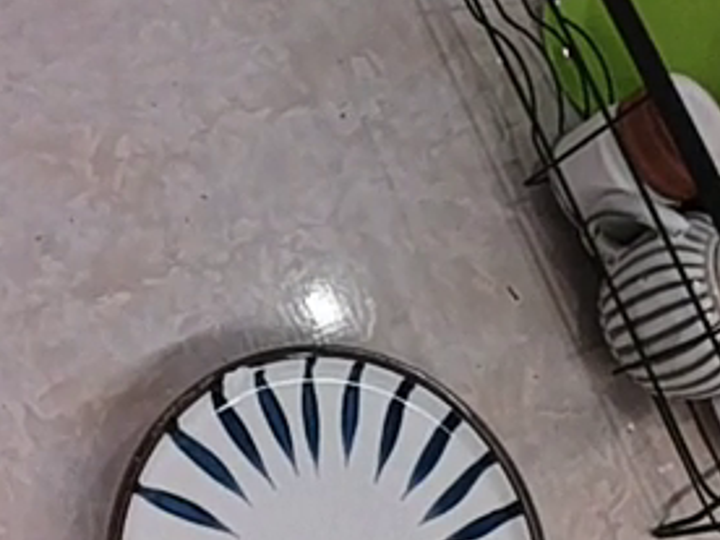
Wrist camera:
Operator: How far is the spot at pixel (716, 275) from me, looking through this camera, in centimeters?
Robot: I'd estimate 44.3 cm.
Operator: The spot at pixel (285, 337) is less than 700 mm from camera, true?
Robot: yes
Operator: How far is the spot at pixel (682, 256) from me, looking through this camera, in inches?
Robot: Roughly 17.7 in from the viewpoint.
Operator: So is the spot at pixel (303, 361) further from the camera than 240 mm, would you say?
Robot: yes
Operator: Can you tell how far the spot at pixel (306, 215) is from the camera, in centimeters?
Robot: 47.0 cm, roughly.
